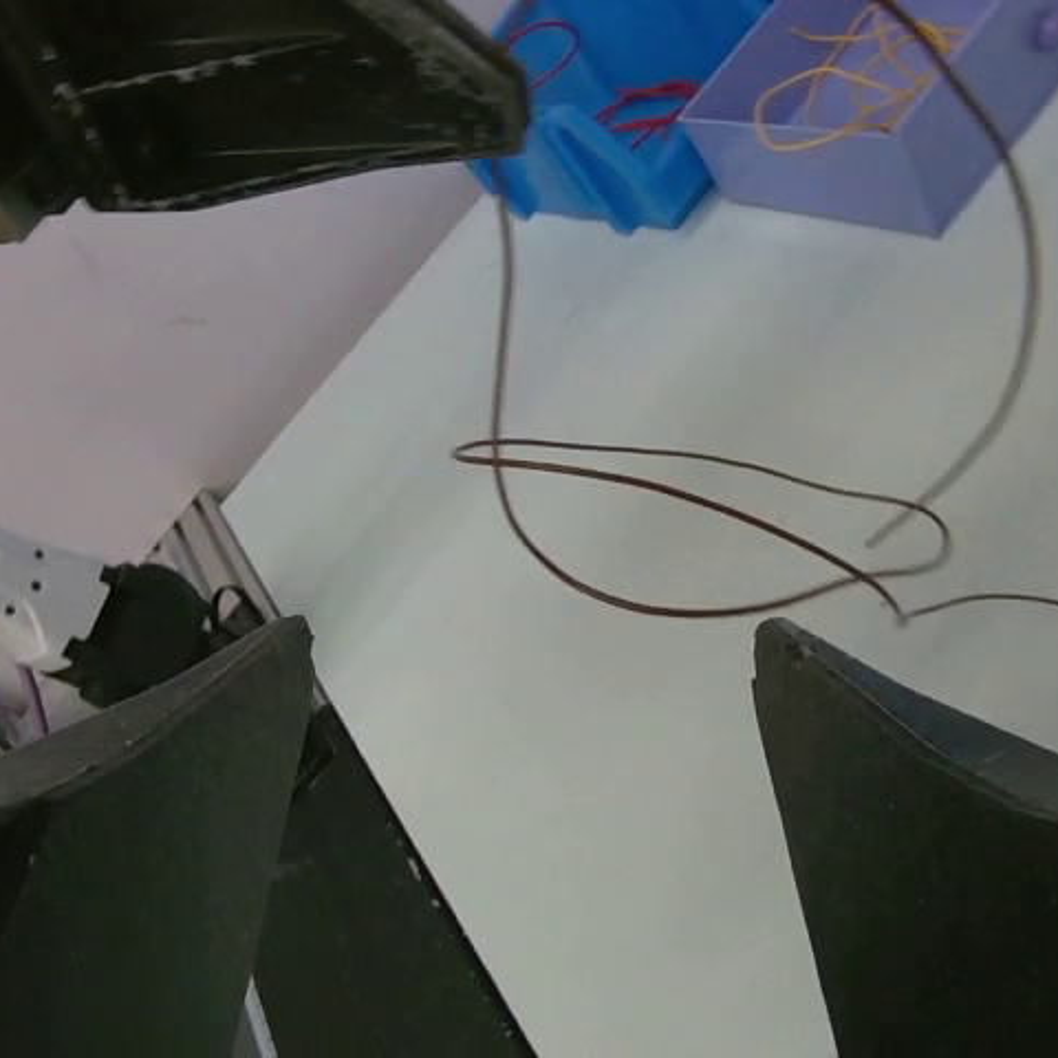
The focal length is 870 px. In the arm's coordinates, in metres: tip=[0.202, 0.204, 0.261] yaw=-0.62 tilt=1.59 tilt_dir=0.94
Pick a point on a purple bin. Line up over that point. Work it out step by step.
Purple bin: pixel (907, 177)
Going straight down, the gripper lands at: (927, 945)
Offset right in the image: about 0.105 m (measured parallel to the ground, though from here the point appears left of the landing spot)
Offset up in the image: about 0.335 m
Image right, in the arm's axes = (cos(yaw), sin(yaw)) = (cos(-0.62), sin(-0.62)) = (0.814, -0.581)
Image up, in the arm's axes = (-sin(yaw), cos(yaw)) = (0.581, 0.814)
Move = offset right * image right + offset up * image up = 0.105 * (0.814, -0.581) + 0.335 * (0.581, 0.814) = (0.280, 0.212) m
Goal = tip + move = (0.202, 0.204) + (0.280, 0.212) = (0.482, 0.416) m
Distance to move = sqrt(0.280^2 + 0.212^2) = 0.351 m
Lined up before moving (within 0.02 m)? 0.351 >= 0.02, so no
